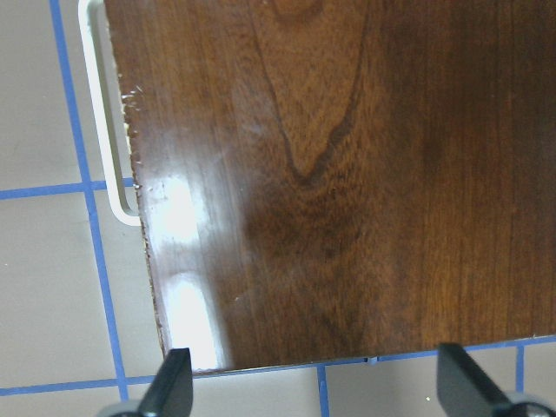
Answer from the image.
how far is the white handle at pixel (x=122, y=212) off the gripper centerline, left or right in centimeters? Leave out the unit. Positive means right. -> -12.8
What is the vertical displacement of the white handle at pixel (x=122, y=212) from the gripper axis in the gripper's frame in centimeters? Leave out the unit. Positive means up. -> 4.0
I need the approach-axis distance from the fingertips to the white handle at pixel (x=122, y=212). Report lengths in centimeters. Leave out the unit. -> 13.7
